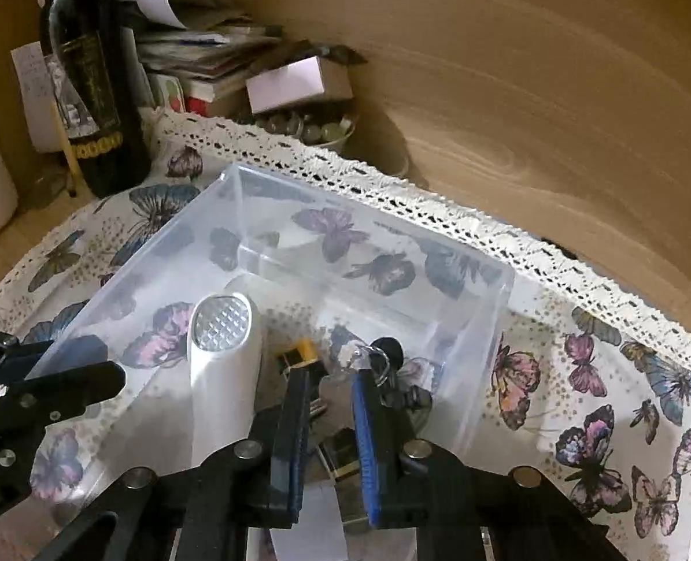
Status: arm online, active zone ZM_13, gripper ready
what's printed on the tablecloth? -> Colourful butterflies
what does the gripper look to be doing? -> Reaching into a clear bin, probably to pick something up
Report the depth value at the spot at pixel [154, 179]. -> 29.8 centimetres
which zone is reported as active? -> The active zone is ZM_13.
I want the depth gap: how far behind the dark-and-gold little case at [299, 356] is the spot at pixel [495, 134]? -> 9.9 centimetres
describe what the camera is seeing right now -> A black gripper is over a clear plastic bin holding a white handheld object and several small items, on a lace-trimmed cloth with a dark bottle and a stack of papers behind.
Compare the spot at pixel [221, 390] with the dark wine bottle at [93, 84]: which one is closer to the camera? -> the spot at pixel [221, 390]
